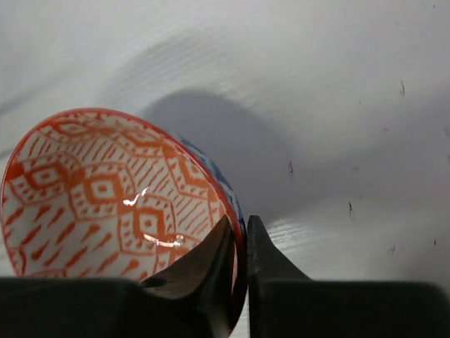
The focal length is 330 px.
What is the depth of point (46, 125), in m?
0.134
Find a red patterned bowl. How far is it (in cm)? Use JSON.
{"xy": [107, 196], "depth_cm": 17.0}
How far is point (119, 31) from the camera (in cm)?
16.2
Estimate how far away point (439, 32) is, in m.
0.133
